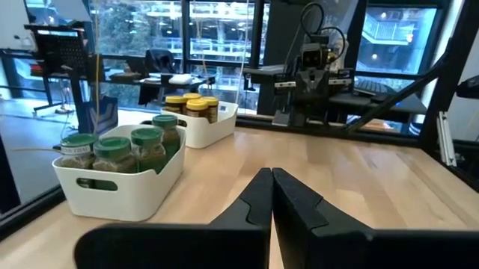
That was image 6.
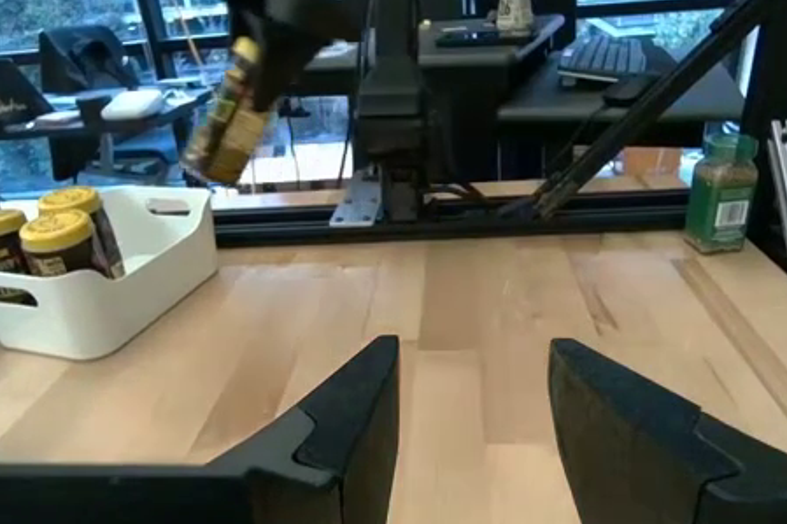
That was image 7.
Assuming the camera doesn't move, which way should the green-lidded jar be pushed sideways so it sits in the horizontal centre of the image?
left
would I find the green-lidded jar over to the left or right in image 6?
left
